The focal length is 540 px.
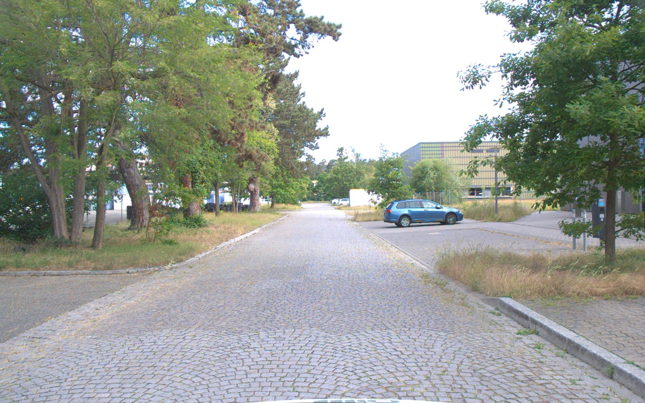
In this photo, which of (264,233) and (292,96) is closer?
(264,233)

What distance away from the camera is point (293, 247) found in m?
18.5

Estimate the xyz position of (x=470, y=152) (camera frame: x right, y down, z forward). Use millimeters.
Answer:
(2512, -770, 9518)

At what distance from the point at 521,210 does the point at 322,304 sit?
30.5 metres

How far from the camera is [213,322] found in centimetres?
708

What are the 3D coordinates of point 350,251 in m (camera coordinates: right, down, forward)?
(0.70, 1.55, 16.48)

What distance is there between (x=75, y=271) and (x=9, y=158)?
7268 mm

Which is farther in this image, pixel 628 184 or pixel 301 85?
pixel 301 85

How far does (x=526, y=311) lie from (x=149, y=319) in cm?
505

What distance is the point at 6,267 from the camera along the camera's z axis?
487 inches

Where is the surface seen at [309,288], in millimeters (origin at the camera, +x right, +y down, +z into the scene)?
(-315, 1503, 9439)

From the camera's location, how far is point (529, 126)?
32.5ft

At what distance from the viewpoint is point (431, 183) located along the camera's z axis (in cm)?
7807

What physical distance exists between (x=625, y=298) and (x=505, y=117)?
3850mm

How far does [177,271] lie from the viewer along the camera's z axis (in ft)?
43.2

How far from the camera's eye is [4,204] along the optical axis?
14.9m

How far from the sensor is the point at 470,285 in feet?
32.4

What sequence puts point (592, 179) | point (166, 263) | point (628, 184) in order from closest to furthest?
point (628, 184) < point (592, 179) < point (166, 263)

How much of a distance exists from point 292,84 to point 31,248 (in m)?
39.9

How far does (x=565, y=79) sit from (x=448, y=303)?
12.9ft

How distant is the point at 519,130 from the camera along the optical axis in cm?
995

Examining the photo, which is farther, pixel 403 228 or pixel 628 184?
pixel 403 228

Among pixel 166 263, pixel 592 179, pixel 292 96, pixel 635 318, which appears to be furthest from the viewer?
pixel 292 96
